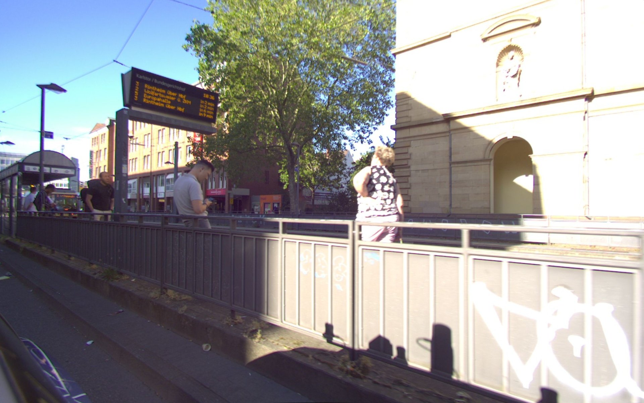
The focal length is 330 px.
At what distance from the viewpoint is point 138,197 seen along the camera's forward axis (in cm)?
5374

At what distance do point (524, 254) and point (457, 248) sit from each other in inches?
68.4

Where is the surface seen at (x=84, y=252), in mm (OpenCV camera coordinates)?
(-4243, 928, 6111)

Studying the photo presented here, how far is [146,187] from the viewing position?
5287 cm

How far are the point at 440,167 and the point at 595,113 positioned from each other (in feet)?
22.5

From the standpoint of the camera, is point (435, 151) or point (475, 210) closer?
point (475, 210)

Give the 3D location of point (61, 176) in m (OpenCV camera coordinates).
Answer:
(-9.21, -0.85, 12.08)

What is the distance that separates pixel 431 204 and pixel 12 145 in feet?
78.5

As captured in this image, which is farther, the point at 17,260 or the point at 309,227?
the point at 309,227

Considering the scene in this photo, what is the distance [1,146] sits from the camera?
733 inches

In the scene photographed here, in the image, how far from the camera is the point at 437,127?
18669mm

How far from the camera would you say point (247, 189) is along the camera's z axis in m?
39.7

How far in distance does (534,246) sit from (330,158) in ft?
61.5

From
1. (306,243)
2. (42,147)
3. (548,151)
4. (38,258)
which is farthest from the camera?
(548,151)

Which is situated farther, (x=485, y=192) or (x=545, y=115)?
(x=485, y=192)

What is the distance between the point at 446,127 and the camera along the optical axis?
18.3 metres

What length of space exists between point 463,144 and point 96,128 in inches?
3128

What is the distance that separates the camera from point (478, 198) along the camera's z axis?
16982 millimetres

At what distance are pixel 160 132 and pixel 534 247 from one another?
168 feet

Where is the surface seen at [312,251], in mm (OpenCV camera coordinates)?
(-142, 1652, 11165)

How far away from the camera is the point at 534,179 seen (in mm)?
15381

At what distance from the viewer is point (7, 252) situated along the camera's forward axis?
419 inches

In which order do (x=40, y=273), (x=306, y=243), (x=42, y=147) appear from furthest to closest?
(x=306, y=243)
(x=42, y=147)
(x=40, y=273)
